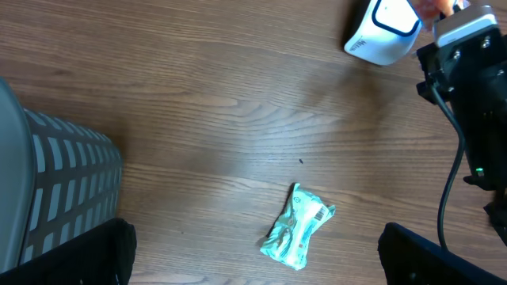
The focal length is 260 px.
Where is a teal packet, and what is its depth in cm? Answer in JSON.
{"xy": [297, 233], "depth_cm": 39.0}
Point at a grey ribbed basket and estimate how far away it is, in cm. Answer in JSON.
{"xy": [55, 190], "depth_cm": 18.5}
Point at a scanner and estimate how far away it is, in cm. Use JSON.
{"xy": [384, 32], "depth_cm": 37.4}
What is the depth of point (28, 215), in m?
0.143
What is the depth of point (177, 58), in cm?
40.0
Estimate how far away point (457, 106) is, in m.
0.268
